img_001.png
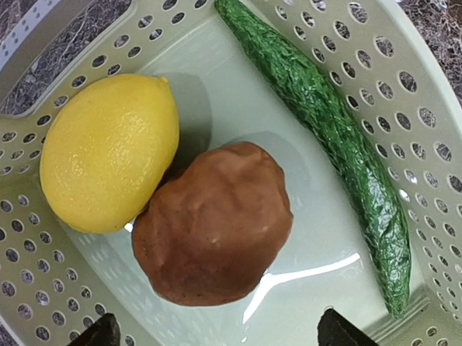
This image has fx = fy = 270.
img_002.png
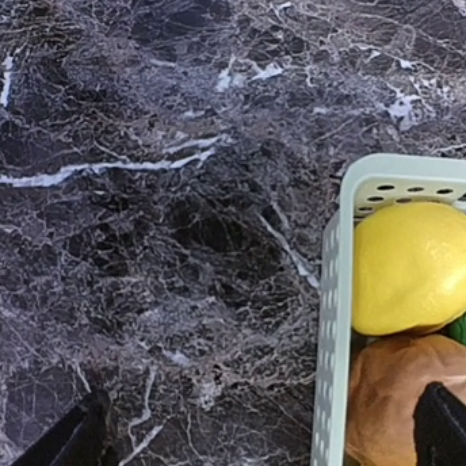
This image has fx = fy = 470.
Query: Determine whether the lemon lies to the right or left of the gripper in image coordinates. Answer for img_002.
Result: Right.
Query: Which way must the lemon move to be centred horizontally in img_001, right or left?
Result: Right.
